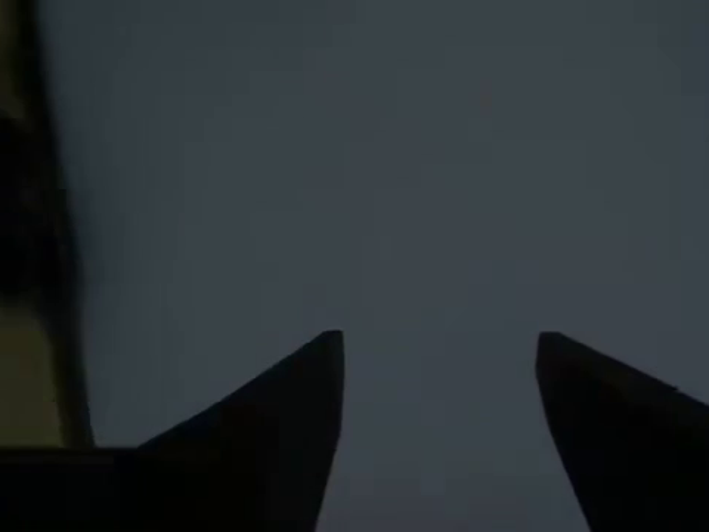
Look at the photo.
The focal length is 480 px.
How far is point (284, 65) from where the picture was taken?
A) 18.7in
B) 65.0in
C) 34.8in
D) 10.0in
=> D)
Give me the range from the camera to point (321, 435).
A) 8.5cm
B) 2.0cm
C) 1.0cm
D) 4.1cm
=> A)
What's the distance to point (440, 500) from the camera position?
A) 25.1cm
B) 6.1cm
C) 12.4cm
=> A)
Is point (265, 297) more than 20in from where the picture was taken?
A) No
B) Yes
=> A)
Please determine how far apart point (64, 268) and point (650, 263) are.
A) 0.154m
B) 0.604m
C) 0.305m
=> C)
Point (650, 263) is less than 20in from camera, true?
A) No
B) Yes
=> B)
